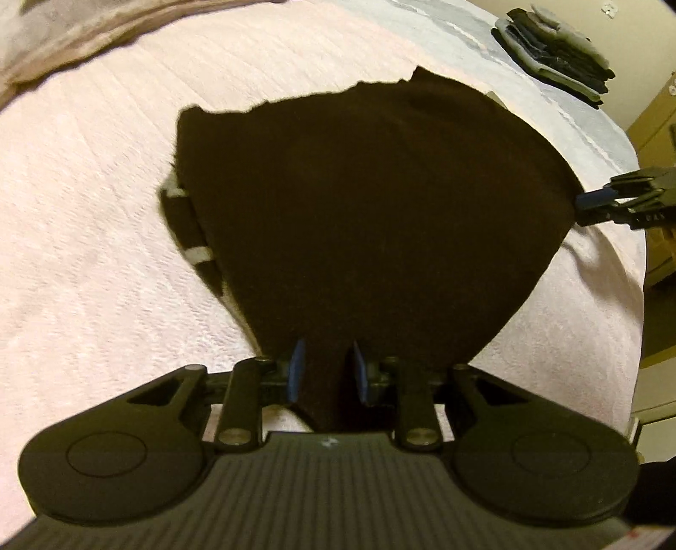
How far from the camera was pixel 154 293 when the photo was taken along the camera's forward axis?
17.4cm

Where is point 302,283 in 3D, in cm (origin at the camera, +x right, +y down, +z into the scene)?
(-2.0, 0.5, 18.3)

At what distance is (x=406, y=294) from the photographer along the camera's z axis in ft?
0.630

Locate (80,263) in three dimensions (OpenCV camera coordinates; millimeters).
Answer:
(-178, -7, 167)

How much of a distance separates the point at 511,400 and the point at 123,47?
1.778 ft

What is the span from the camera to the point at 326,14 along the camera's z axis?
1.364ft

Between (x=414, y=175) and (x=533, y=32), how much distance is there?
30.16 inches

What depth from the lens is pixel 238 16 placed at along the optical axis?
359 mm

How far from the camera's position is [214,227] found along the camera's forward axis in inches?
7.33

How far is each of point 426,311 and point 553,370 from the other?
0.142 metres

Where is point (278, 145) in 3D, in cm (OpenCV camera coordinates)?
(-4.5, -9.9, 22.6)

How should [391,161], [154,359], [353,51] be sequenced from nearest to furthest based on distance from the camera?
1. [154,359]
2. [391,161]
3. [353,51]

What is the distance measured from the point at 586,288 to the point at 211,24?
60.2cm

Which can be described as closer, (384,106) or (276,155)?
(276,155)

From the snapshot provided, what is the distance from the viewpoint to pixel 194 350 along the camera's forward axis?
166mm

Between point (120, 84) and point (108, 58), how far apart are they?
10.4cm

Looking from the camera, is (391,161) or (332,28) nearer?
(391,161)

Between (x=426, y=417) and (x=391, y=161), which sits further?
(x=391, y=161)

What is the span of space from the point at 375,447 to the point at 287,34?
478mm

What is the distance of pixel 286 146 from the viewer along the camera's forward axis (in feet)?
0.742

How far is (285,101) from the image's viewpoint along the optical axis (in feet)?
0.876

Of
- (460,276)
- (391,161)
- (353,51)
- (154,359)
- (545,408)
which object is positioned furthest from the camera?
(353,51)

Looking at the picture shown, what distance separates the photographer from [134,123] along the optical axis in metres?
0.225
